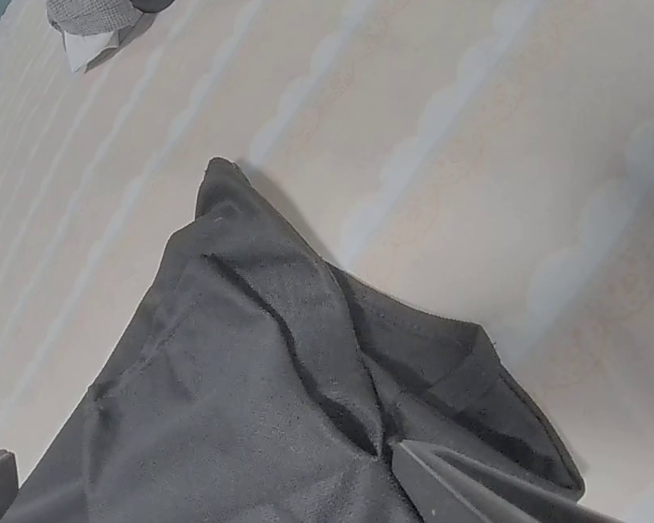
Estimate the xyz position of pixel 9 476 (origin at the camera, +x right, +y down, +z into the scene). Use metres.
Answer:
(-0.068, 0.051, 0.069)

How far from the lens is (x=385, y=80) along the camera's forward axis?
0.625 ft

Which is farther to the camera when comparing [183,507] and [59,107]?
[59,107]

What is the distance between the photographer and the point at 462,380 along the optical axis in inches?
5.61

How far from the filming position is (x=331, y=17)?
0.213 metres

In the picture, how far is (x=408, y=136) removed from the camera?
180 millimetres

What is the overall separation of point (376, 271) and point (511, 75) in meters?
0.098

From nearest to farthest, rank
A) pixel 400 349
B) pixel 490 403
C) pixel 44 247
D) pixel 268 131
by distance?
pixel 490 403 → pixel 400 349 → pixel 268 131 → pixel 44 247

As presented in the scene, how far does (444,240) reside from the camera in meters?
0.165

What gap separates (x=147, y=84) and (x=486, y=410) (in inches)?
12.10

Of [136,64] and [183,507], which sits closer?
[183,507]

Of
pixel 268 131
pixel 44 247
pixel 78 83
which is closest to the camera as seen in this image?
pixel 268 131

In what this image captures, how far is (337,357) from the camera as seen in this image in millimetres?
160

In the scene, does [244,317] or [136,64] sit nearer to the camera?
[244,317]

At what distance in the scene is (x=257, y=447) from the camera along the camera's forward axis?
0.160 m

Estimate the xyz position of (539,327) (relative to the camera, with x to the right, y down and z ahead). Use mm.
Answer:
(74, 22, 142)

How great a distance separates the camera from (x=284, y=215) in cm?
20.3

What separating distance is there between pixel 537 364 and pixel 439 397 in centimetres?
3.5

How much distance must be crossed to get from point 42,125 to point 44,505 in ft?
1.322

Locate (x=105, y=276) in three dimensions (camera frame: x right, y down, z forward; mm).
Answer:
(-155, 11, 265)

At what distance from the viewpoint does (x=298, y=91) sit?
0.214 metres

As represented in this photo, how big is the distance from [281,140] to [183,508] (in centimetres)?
18.9

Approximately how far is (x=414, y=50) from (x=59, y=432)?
0.323m
